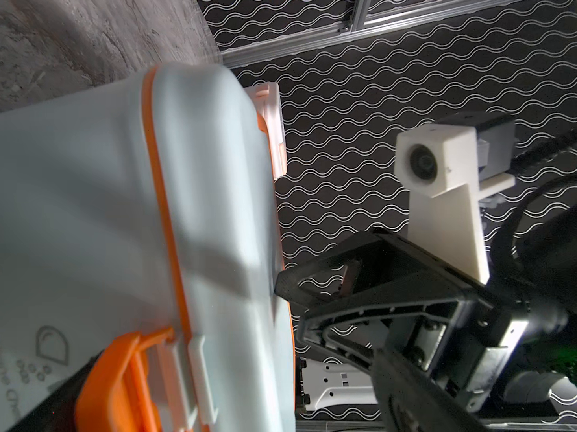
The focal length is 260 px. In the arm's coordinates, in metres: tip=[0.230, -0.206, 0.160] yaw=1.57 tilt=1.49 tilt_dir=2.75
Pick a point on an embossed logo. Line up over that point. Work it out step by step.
Embossed logo: pixel (54, 350)
Spot straight below the gripper: (226, 365)
Offset right in the picture ≈ -0.002 m
Offset up in the picture ≈ 0.008 m
Picture right, in the arm's axes = (cos(yaw), sin(yaw)) = (cos(1.57), sin(1.57)) = (0.001, 1.000)
Picture up, in the arm's axes = (-sin(yaw), cos(yaw)) = (-1.000, 0.001)
Move = offset right × picture right + offset up × picture up = -0.002 × (0.001, 1.000) + 0.008 × (-1.000, 0.001) = (-0.008, -0.002) m
Goal = tip + move = (0.230, -0.206) + (-0.008, -0.002) = (0.222, -0.208) m
Distance to move = √((-0.008)² + (-0.002)²) = 0.008 m
Lined up before moving (within 0.02 m)? 0.008 < 0.02, so yes
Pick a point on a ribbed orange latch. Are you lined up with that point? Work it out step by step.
Ribbed orange latch: pixel (124, 383)
Spot straight below the gripper: (226, 365)
Offset right in the picture ≈ -0.029 m
Offset up in the picture ≈ -0.009 m
Picture right, in the arm's axes = (cos(yaw), sin(yaw)) = (cos(1.57), sin(1.57)) = (0.001, 1.000)
Picture up, in the arm's axes = (-sin(yaw), cos(yaw)) = (-1.000, 0.001)
Move = offset right × picture right + offset up × picture up = -0.029 × (0.001, 1.000) + (-0.009) × (-1.000, 0.001) = (0.009, -0.029) m
Goal = tip + move = (0.230, -0.206) + (0.009, -0.029) = (0.239, -0.235) m
Distance to move = √(0.009² + (-0.029)²) = 0.030 m
Lined up (within 0.02 m)? 0.030 ≥ 0.02, so no
